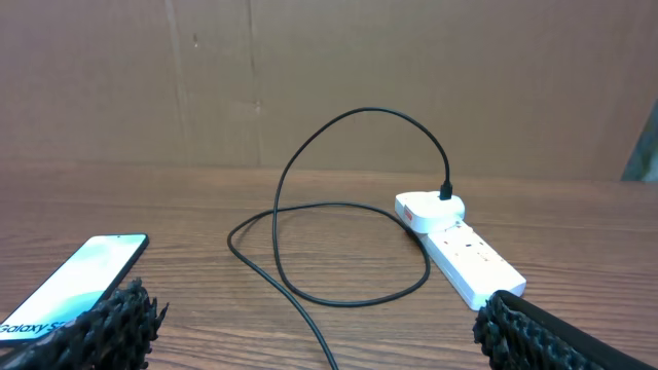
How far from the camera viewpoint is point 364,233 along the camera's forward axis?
0.444 metres

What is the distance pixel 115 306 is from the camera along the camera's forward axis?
7.7 cm

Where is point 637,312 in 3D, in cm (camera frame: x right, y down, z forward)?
(30.2, 12.5, 32.1)

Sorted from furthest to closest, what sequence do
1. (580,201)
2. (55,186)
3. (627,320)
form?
1. (55,186)
2. (580,201)
3. (627,320)

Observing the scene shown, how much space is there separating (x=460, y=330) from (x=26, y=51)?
0.817 metres

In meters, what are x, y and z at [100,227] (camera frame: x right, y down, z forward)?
(-0.314, 0.061, 0.460)

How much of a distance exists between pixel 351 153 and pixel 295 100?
0.140 meters

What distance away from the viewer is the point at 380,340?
295 mm

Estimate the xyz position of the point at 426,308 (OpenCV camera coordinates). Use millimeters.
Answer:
(98, 123, 327)

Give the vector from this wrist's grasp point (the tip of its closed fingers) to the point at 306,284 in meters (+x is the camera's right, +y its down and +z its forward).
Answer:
(-0.021, 0.074, 0.265)

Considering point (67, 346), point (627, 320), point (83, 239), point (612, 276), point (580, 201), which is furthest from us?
point (580, 201)

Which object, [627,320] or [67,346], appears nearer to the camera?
[67,346]

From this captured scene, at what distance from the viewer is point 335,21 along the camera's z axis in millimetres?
533

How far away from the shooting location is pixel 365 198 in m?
0.534

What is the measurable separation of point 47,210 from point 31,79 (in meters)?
0.291

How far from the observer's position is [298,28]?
543 mm

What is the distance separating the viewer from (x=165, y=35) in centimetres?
56.6

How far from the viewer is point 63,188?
0.571m

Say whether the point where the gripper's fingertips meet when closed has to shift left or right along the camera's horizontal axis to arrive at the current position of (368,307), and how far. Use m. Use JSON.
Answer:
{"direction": "right", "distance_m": 0.042}

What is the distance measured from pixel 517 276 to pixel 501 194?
0.243m

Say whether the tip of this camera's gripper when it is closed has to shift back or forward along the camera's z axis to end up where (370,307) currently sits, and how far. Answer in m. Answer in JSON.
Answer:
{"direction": "forward", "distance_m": 0.234}

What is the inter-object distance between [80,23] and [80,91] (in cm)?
12.2

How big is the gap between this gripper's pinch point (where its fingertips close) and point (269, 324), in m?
0.243

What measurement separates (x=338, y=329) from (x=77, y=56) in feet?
2.138

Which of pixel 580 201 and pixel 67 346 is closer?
pixel 67 346

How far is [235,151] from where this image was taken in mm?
642
